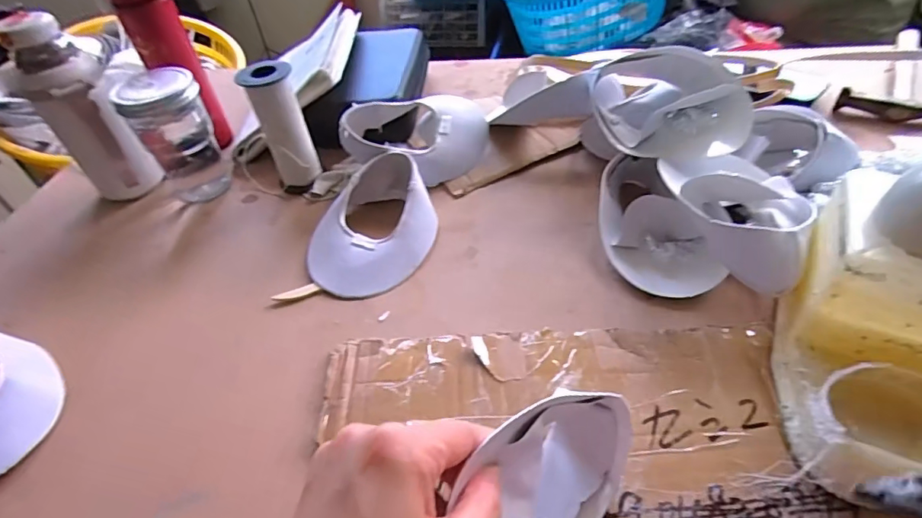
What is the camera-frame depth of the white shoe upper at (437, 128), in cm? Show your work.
Edge pixels: (341, 145), (489, 129)
Real size across the line of sight ~ 17.9 cm
Apparent size = sqrt((489 - 341)**2 + (145 - 129)**2) = 149 px
Focal length ~ 500 px
Distance from the camera = focal length * real size / apparent size = 500 * 17.9 / 149 = 60.1 cm
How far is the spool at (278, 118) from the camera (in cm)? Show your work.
Edge pixels: (255, 62), (311, 185)
Real size across the line of sight ~ 15.8 cm
Apparent size = sqrt((311 - 255)**2 + (185 - 62)**2) = 135 px
Distance from the camera = focal length * real size / apparent size = 500 * 15.8 / 135 = 58.5 cm
